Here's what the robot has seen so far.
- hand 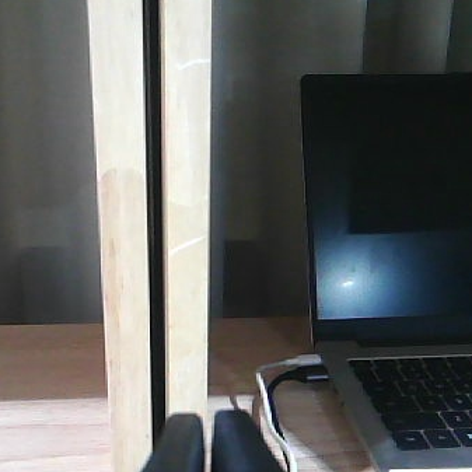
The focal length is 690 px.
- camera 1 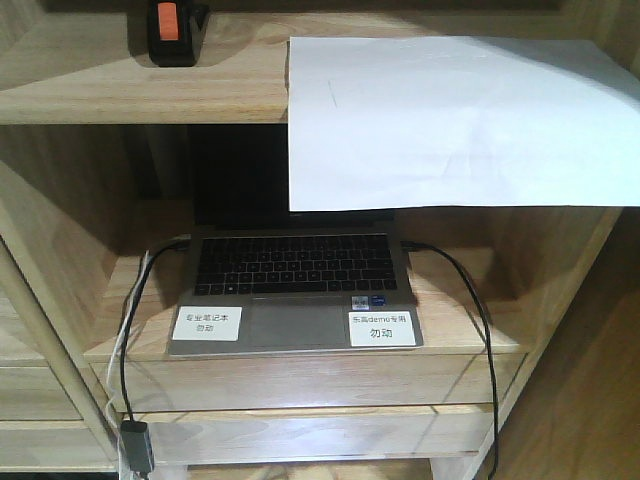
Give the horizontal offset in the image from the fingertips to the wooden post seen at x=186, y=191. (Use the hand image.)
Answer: About 0.004 meters to the left, I think.
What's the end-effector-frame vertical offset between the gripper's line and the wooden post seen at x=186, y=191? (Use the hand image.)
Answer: Just 0.009 meters up.
